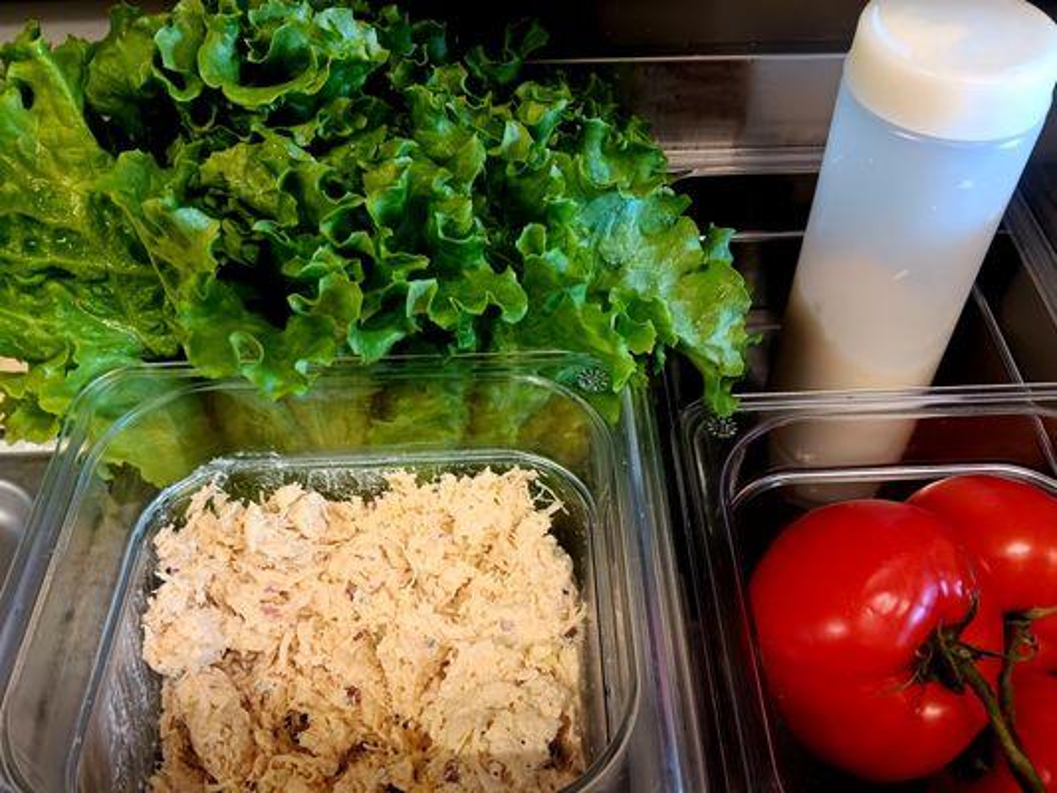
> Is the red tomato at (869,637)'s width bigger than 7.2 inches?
no
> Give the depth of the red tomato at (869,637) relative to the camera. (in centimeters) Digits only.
42.4
